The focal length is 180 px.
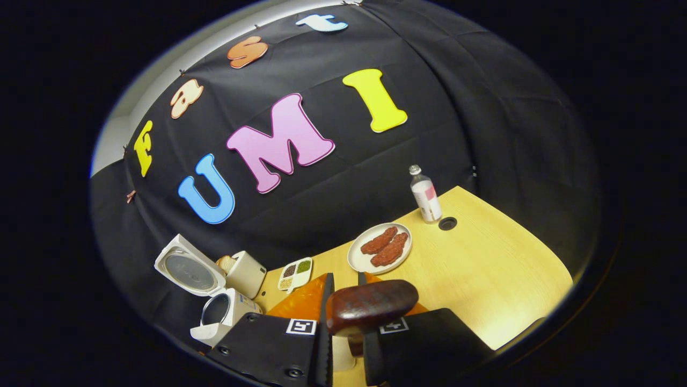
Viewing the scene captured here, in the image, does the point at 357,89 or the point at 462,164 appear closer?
the point at 357,89

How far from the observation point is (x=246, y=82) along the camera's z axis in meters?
0.452

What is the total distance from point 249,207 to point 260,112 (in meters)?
0.437

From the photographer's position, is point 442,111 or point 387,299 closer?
point 387,299

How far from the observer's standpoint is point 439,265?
1.064 ft

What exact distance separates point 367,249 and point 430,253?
0.645 feet

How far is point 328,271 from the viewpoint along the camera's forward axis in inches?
20.56

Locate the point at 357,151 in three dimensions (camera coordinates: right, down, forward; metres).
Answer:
(0.045, -0.191, 0.607)

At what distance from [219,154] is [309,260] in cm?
60.7

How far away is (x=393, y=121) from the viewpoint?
0.577 meters

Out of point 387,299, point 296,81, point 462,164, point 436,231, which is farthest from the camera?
point 462,164

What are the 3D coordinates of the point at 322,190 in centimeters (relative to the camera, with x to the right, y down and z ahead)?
(-8.3, -3.3, 64.8)

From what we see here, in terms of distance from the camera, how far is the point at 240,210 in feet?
2.120

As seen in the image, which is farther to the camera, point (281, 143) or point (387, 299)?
point (281, 143)

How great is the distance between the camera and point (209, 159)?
546 mm

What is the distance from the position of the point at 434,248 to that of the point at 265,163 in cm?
64.2

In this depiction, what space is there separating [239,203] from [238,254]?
265 mm

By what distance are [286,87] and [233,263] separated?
0.813 metres

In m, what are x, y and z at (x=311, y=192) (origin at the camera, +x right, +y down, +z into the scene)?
(-0.128, -0.026, 0.646)

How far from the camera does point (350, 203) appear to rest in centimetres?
67.4

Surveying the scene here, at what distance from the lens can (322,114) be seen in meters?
0.547

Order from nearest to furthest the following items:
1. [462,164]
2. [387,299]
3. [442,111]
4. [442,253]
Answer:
[387,299] < [442,253] < [442,111] < [462,164]

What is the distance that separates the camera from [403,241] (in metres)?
0.453
